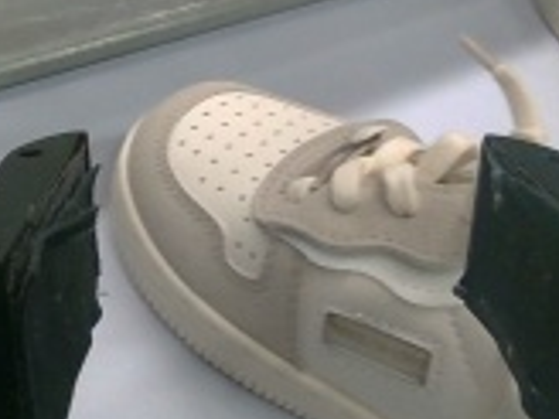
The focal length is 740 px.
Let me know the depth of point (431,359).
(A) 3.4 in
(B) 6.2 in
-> (B)
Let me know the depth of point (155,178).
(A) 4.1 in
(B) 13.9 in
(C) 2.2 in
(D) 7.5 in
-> (D)
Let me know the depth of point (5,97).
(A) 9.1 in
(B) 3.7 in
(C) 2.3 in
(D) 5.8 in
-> (A)
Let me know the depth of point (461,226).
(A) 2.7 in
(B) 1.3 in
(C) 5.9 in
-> (C)
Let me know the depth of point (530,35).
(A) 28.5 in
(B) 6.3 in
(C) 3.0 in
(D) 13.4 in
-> (D)
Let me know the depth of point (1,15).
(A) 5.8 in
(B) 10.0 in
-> (B)
